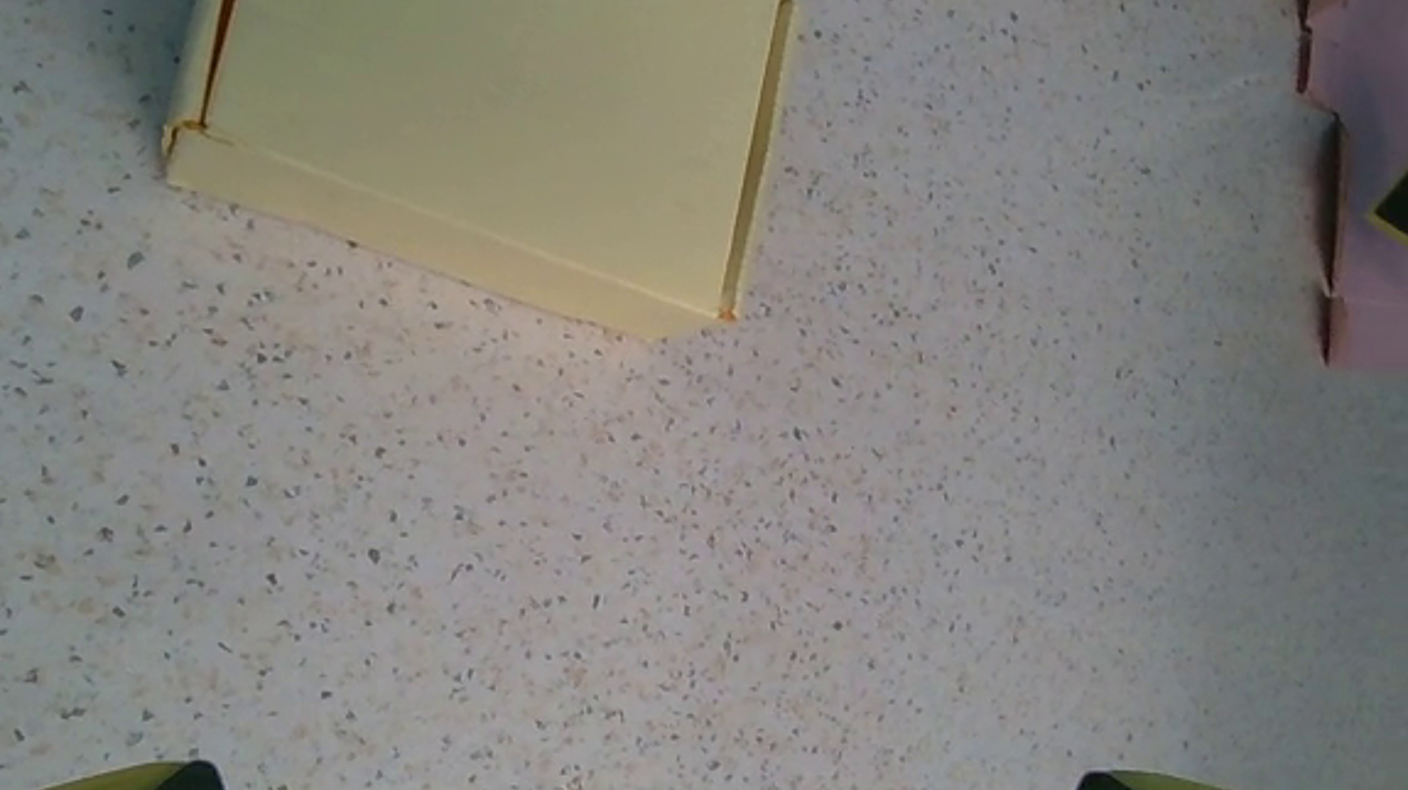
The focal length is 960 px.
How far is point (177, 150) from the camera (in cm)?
21.4
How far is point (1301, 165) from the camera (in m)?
0.52
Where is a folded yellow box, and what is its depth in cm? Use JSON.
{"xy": [489, 84], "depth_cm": 23.3}
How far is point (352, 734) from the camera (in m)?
0.27
